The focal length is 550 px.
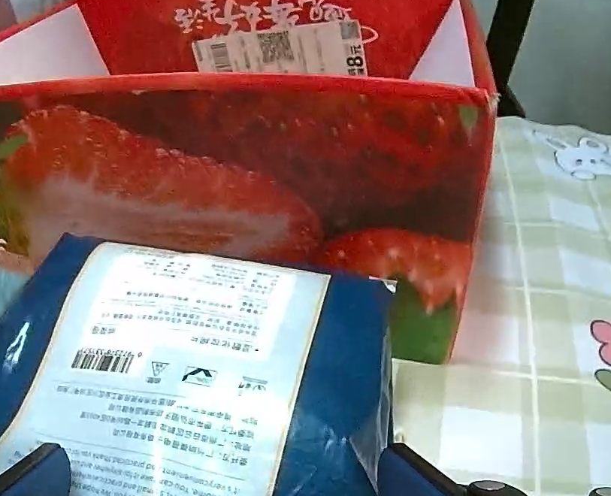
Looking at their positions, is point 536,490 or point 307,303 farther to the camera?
point 536,490

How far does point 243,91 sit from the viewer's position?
0.189 metres

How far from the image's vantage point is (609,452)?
0.664 feet

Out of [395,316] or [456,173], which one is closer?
[456,173]

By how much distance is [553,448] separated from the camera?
207 mm

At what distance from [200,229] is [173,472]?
0.125 meters

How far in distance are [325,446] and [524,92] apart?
4.173 feet

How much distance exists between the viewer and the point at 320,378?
146 mm

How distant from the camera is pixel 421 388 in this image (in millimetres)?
237

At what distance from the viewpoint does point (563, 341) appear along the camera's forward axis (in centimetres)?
25.5

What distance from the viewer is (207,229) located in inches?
9.11

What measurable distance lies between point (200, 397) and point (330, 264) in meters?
0.101

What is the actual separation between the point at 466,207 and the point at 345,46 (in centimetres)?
23.3

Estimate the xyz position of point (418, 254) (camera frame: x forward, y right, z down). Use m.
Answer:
(0.214, 0.043, 0.002)

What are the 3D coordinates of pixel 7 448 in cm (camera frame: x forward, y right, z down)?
(13.0, -8.0, 5.3)

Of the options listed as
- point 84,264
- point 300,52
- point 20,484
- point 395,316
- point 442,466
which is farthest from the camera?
point 300,52

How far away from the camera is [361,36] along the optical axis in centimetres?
38.1
